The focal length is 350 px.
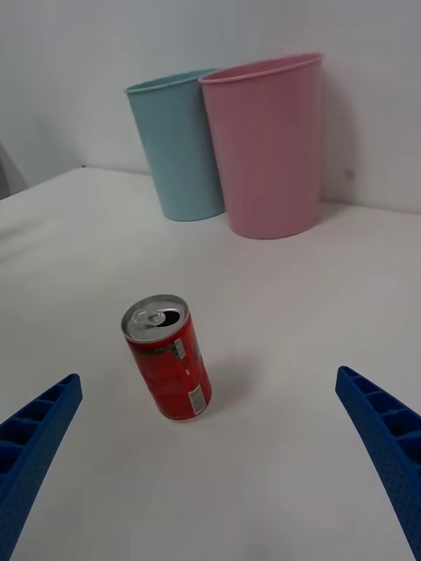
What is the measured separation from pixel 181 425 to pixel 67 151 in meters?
1.116

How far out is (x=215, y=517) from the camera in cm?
23.3

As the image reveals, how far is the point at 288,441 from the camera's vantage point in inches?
10.51

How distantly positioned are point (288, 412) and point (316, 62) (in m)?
0.395

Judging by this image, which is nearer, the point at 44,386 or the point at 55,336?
the point at 44,386

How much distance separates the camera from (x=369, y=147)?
50.3cm

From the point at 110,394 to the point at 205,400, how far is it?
4.04 inches

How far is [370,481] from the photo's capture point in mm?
233

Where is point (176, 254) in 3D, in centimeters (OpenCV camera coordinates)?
(-4.6, -4.4, 53.5)

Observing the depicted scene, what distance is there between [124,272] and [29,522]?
1.089 feet

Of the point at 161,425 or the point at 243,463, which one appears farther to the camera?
the point at 161,425

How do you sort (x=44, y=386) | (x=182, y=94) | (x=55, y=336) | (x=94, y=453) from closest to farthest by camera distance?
(x=94, y=453) < (x=44, y=386) < (x=55, y=336) < (x=182, y=94)

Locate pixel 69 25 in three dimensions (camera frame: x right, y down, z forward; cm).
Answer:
(-32.1, -60.4, 79.8)

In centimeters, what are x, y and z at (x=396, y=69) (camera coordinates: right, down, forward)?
(24.1, -27.1, 43.2)

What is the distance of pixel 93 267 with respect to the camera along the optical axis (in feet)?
1.810

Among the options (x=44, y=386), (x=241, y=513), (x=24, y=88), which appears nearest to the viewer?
(x=241, y=513)

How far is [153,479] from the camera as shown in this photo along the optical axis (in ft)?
0.858

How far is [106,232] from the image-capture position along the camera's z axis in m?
0.652

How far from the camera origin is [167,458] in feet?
0.898

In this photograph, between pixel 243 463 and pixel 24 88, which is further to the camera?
pixel 24 88

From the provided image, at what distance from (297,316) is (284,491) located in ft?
0.597

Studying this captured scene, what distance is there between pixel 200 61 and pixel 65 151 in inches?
28.30

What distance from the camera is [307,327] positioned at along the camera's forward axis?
0.361 m
